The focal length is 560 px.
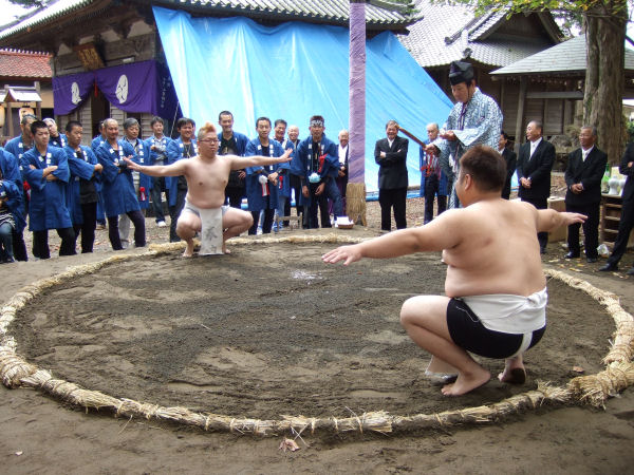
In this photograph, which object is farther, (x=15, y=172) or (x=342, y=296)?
(x=15, y=172)

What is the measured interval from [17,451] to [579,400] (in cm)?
198

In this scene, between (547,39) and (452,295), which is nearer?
(452,295)

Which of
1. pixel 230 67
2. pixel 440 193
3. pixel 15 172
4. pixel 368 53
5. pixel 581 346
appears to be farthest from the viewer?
pixel 368 53

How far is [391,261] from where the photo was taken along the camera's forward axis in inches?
176

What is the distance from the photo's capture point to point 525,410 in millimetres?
2027

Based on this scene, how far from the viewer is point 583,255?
16.9 ft

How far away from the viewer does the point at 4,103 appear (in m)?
12.2

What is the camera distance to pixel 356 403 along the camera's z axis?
2094 millimetres

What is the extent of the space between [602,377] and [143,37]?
9031mm

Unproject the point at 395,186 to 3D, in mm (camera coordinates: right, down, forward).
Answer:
(828, -539, 5867)

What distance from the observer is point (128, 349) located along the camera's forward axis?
105 inches

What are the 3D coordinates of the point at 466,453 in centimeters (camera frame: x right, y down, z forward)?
(47, 68, 176)

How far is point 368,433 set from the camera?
1.89 metres

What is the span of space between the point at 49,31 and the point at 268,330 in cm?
1039

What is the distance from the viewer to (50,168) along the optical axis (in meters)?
4.64

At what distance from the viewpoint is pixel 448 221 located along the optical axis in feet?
6.15

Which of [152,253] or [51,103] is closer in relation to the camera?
[152,253]

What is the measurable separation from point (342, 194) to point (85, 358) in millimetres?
4525

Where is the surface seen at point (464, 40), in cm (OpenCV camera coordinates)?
(363, -486, 1374)

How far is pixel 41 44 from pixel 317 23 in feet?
22.2

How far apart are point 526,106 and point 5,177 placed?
1277cm

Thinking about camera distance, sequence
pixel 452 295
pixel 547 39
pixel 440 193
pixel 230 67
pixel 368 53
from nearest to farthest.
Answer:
pixel 452 295 < pixel 440 193 < pixel 230 67 < pixel 368 53 < pixel 547 39
